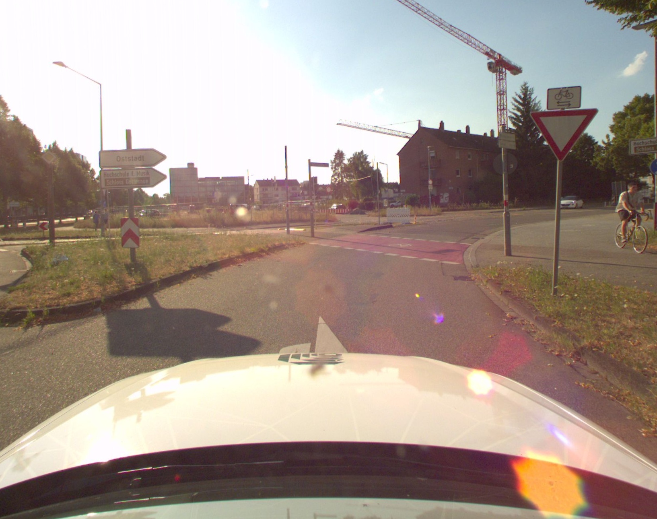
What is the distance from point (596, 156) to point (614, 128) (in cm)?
561

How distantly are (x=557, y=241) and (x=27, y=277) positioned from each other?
48.7 ft

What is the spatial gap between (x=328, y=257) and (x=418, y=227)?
459 inches

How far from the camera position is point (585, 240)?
1304cm

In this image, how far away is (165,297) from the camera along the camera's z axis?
21.6 ft

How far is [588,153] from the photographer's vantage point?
2846 inches

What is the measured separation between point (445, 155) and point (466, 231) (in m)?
44.0

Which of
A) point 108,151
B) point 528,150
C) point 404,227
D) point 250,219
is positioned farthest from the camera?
point 528,150

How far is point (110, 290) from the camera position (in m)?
6.47

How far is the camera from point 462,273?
846 cm

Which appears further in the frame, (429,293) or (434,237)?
(434,237)

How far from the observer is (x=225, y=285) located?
24.8ft

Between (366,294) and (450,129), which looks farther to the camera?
(450,129)

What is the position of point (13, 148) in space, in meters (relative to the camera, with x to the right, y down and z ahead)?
(-33.84, -11.68, 38.68)

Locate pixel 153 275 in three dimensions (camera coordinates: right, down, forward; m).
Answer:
(-3.48, 0.30, 7.62)

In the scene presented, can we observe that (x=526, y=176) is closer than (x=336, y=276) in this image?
No

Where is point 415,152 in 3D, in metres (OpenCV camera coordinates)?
(14.01, -17.23, 62.50)

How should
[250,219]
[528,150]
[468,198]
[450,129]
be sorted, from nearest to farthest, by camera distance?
[250,219], [468,198], [528,150], [450,129]

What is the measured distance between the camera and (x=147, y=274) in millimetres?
7686

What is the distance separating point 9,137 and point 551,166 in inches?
2831

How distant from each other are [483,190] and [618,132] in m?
34.9

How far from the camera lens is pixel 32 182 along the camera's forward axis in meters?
40.4

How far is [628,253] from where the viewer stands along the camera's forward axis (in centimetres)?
1005
